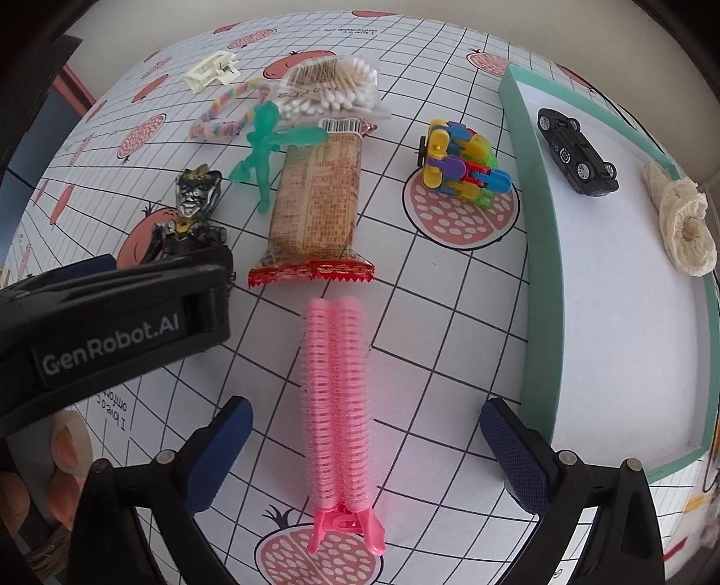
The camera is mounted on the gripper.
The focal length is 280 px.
Give me the range from the camera to the surface at x=415, y=444. In camera coordinates, the surface at x=415, y=444 has a depth of 0.111 meters.
Tell me the distance between the camera and the surface at x=160, y=337. From the lens, the surface at x=160, y=337 is about 0.059 meters away.
how much further is the surface at x=216, y=356 than the surface at x=318, y=387 from the cam Measured from the camera, the surface at x=216, y=356 sits behind the surface at x=318, y=387 by 0.025 meters.
Compute the norm of the vector from the surface at x=520, y=356 to the surface at x=318, y=387. The surface at x=520, y=356 and the surface at x=318, y=387 sit about 0.093 meters from each other.
From the camera, how far is the surface at x=520, y=356? The surface at x=520, y=356 is at a depth of 0.116 meters.
